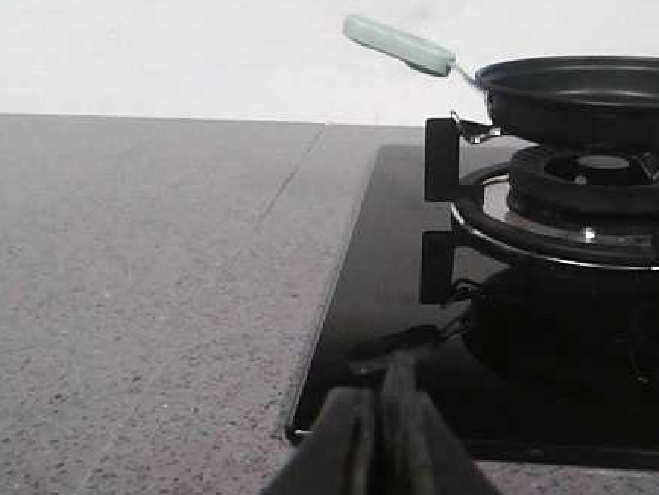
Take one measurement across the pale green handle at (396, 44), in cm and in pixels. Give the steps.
Actual size ≈ 6.3 cm
Endpoints: (344, 25), (452, 66)
Size in the image = √((452 - 344)² + (66 - 25)²) = 116 px
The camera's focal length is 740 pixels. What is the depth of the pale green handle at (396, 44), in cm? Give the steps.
Depth = focal length × actual size / size in the image = 740 × 6.3 / 116 = 40.2 cm
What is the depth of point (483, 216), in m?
0.42
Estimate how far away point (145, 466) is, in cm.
24.3
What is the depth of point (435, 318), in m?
0.34
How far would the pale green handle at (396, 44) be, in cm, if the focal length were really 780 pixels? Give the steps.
Depth = focal length × actual size / size in the image = 780 × 6.3 / 116 = 42.4 cm
